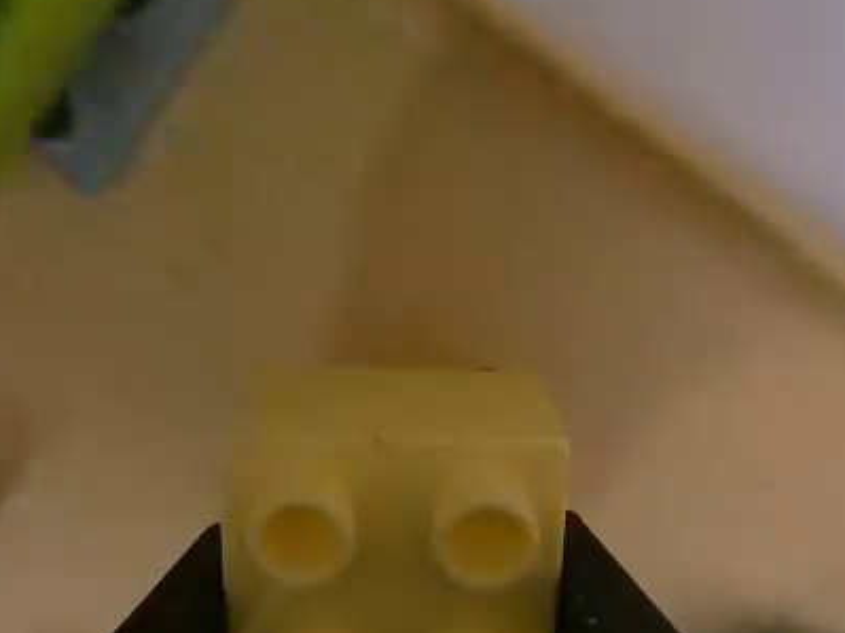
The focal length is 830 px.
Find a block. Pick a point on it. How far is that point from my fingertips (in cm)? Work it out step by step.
Where the fingertips would meet: at (390, 564), depth ≈ 9.5 cm
Block: at (394, 519), depth ≈ 7.5 cm
Forward = object depth - fingertip depth = 7.5 - 9.5 = -2.0 cm
Right of the fingertips ≈ 0.0 cm
Down from the fingertips ≈ -1.1 cm
Straight-line distance = √(forward² + right² + down²) = √((-2.0)² + 0.0² + (-1.1)²) = 2.3 cm
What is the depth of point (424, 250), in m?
0.10
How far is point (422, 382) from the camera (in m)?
0.09
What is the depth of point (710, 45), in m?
0.10
